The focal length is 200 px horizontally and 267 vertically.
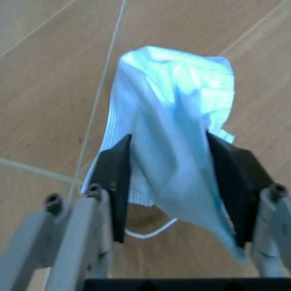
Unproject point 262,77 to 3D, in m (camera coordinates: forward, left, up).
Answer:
(0.156, -0.096, 0.042)

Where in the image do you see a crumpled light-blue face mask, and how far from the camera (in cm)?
[169,121], 12.5 cm

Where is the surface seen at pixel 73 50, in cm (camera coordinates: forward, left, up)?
(19.8, 7.3, 7.3)

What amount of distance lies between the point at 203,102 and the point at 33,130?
0.495ft

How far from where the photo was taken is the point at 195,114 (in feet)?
0.43

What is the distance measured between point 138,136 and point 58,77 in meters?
0.11

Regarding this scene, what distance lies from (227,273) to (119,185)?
8.7 centimetres

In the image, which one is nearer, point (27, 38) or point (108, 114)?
point (108, 114)

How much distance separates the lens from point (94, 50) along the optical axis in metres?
0.19

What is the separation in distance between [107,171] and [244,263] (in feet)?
0.33

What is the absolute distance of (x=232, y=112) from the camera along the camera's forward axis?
0.15 metres

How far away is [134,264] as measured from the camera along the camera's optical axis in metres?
0.14

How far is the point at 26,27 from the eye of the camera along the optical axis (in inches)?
8.67

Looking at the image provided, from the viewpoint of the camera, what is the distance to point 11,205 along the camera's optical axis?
164 mm

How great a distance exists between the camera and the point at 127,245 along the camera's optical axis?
0.14 m

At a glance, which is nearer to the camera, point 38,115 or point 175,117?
point 175,117

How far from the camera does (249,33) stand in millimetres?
169

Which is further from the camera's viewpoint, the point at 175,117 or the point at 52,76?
the point at 52,76
